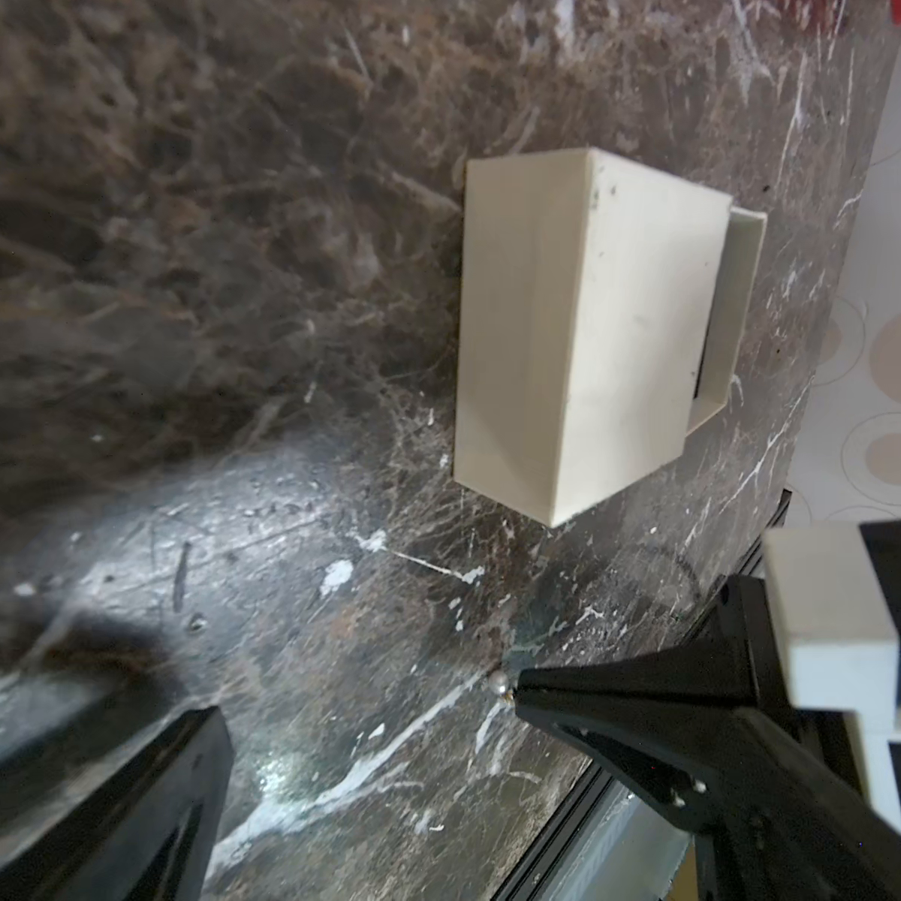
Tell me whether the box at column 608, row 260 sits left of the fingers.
no

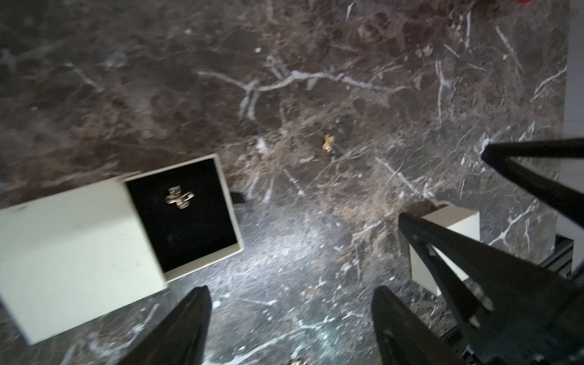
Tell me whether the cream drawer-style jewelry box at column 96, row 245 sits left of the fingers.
yes

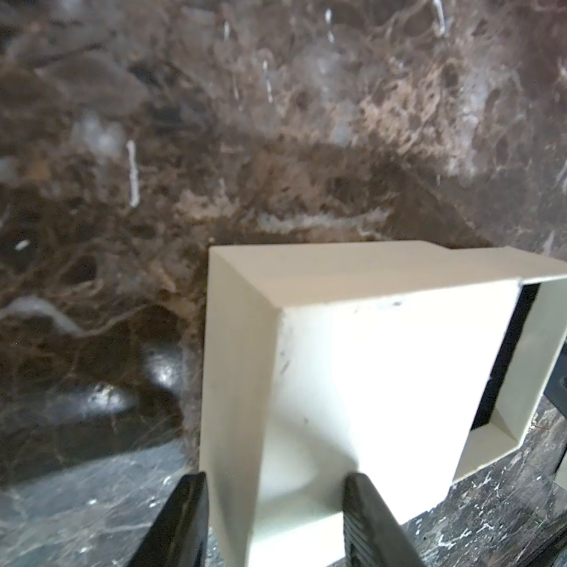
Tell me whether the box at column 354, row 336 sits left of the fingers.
no

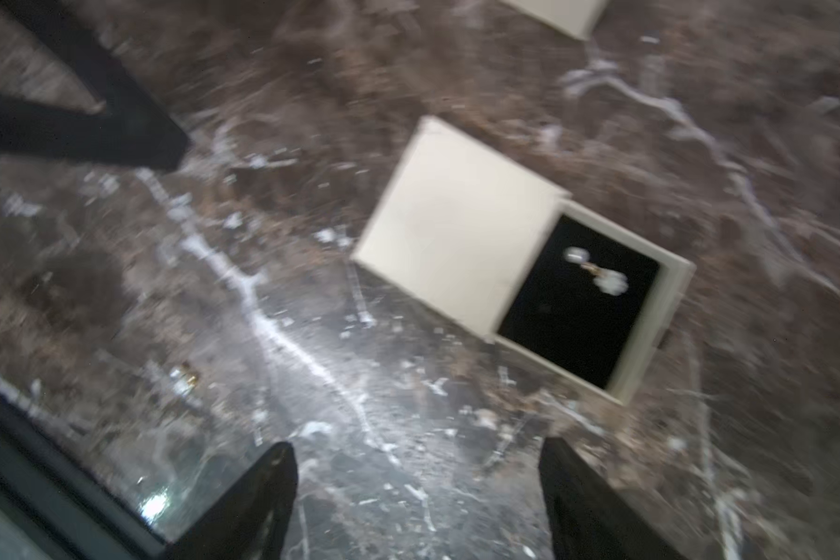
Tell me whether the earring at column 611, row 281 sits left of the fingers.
no

